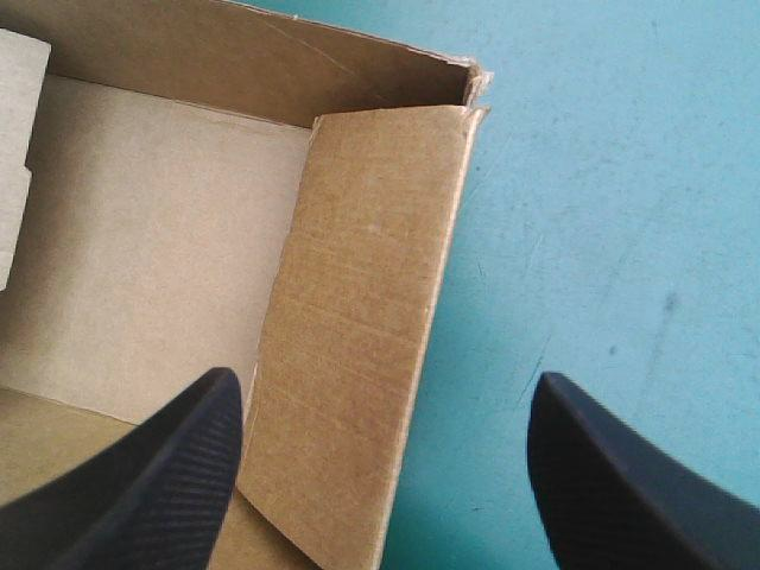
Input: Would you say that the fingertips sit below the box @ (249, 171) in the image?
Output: Yes.
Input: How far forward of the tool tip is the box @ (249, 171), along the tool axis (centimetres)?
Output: It's 20.2 centimetres.
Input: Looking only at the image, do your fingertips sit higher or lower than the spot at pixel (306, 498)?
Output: In the image, the fingertips appear higher than the spot at pixel (306, 498).
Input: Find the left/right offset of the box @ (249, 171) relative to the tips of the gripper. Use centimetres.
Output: Probably 7.0 centimetres left.
